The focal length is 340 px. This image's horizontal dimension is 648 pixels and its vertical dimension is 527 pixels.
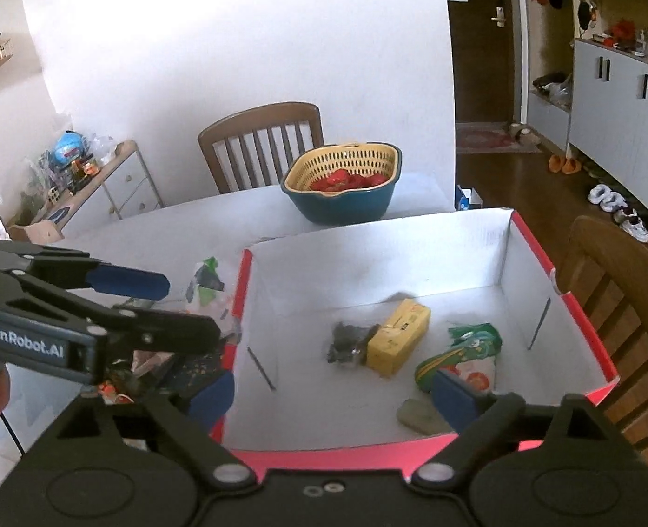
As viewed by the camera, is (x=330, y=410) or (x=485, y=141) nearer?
(x=330, y=410)

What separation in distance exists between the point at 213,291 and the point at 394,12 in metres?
1.162

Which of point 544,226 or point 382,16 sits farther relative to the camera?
point 544,226

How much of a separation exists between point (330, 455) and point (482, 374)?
0.512 feet

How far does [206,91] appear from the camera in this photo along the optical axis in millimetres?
1162

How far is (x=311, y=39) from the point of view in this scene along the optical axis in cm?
105.8

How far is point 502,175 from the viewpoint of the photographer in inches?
81.56

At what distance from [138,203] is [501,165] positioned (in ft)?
7.406

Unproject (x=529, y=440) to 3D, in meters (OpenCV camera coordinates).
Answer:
(0.054, 0.045, 0.070)

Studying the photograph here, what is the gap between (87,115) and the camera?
1.153 metres

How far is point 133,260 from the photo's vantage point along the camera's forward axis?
1.960ft

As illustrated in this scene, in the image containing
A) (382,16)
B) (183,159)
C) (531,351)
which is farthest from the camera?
(183,159)

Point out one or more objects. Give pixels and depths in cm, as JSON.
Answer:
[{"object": "small black bag", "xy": [347, 343], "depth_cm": 34.0}, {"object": "grey-green bar", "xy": [419, 415], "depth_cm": 27.5}, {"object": "yellow carton", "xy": [398, 343], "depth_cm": 31.6}]

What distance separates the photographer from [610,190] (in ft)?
5.157

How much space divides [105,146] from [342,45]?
1.007 meters

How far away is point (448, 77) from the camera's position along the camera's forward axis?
1.130 m

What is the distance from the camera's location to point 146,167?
134.6 centimetres

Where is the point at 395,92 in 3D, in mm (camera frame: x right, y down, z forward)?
(265, -654, 1185)
